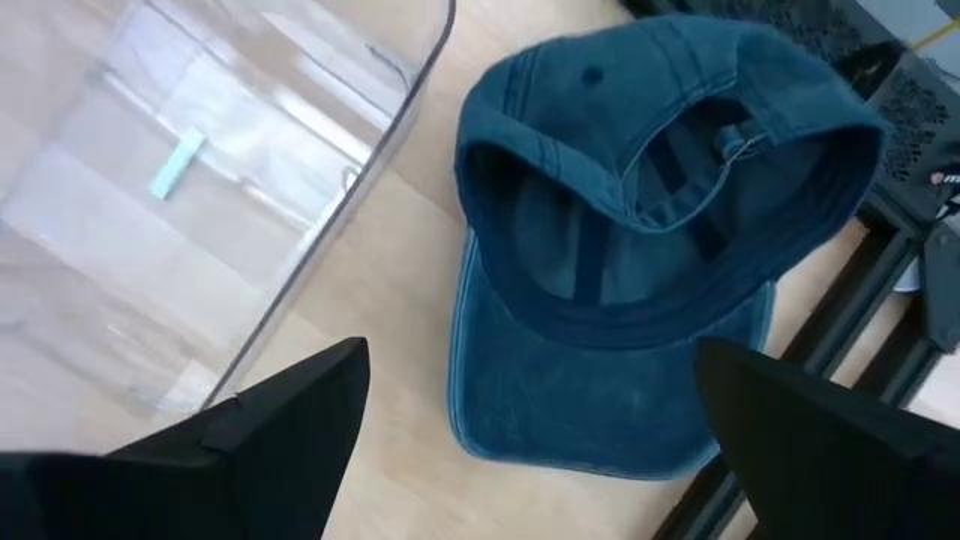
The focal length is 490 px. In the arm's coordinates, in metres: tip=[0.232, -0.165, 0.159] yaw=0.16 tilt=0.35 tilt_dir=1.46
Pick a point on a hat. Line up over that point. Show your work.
Hat: at (692, 164)
Going straight down, the gripper lands at: (476, 303)
Error right in the image: about 0.123 m
Error up in the image: about 0.076 m
Image right, in the arm's axes = (cos(yaw), sin(yaw)) = (cos(0.16), sin(0.16)) = (0.987, 0.159)
Image up, in the arm's axes = (-sin(yaw), cos(yaw)) = (-0.159, 0.987)
Move = error right * image right + error up * image up = 0.123 * (0.987, 0.159) + 0.076 * (-0.159, 0.987) = (0.109, 0.095) m
Target = tip + move = (0.232, -0.165) + (0.109, 0.095) = (0.341, -0.070) m
Length of the move = sqrt(0.109^2 + 0.095^2) = 0.145 m
Lined up before the move (within 0.02 m)? 0.145 >= 0.02, so no
